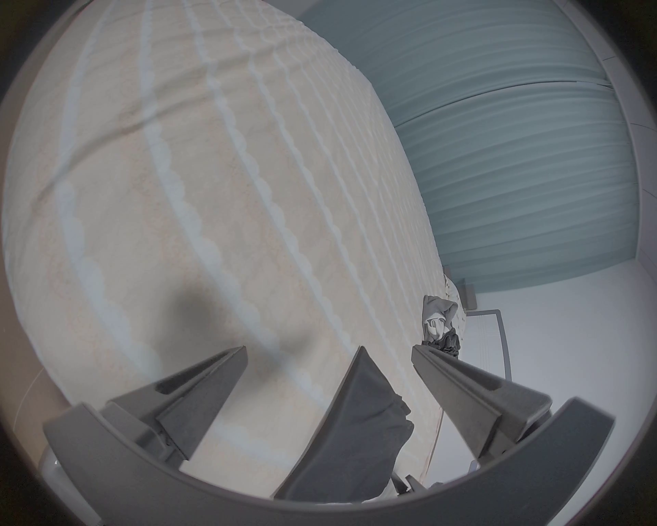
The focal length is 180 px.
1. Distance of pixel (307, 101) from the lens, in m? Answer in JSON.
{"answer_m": 0.238}
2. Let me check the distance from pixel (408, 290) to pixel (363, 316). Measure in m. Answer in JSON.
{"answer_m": 0.252}
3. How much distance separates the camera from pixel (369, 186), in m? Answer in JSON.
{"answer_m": 0.355}
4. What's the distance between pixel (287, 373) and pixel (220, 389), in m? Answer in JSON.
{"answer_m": 0.094}
